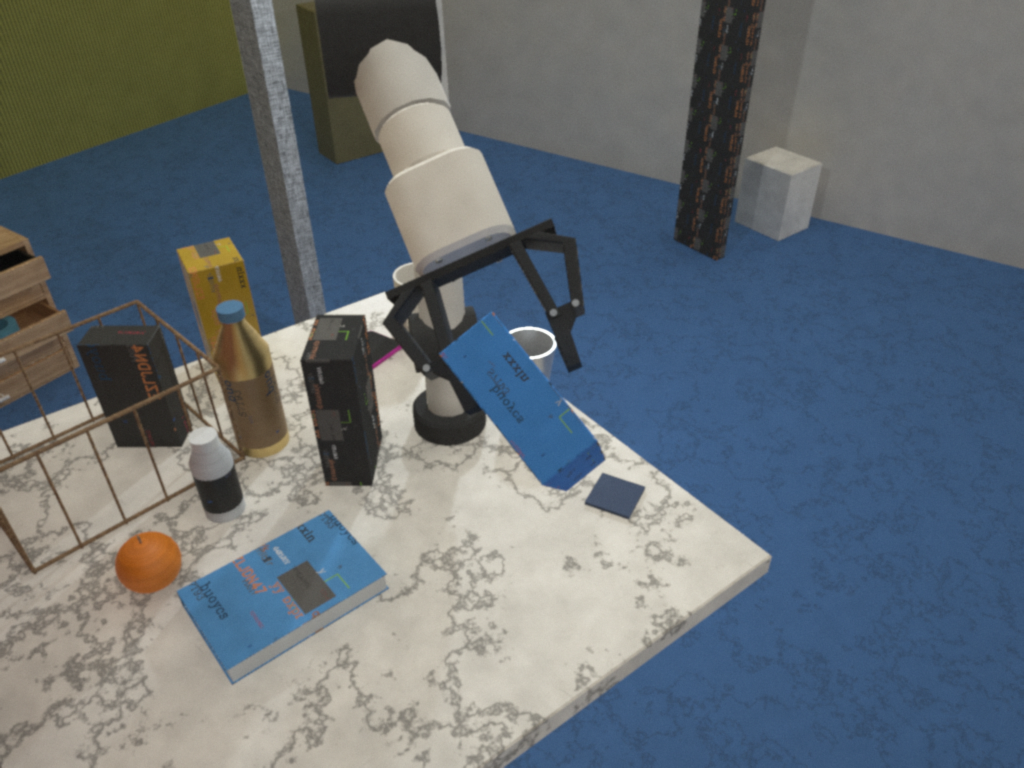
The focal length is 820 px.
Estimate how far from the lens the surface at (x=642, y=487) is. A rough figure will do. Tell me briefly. 97 cm, roughly.
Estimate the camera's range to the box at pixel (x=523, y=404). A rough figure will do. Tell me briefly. Roughly 43 cm from the viewpoint.
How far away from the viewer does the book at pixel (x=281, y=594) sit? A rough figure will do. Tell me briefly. Looks like 83 cm.
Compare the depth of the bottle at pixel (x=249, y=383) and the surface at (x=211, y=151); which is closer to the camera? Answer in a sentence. It's the bottle at pixel (x=249, y=383).
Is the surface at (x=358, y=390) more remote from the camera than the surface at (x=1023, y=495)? no
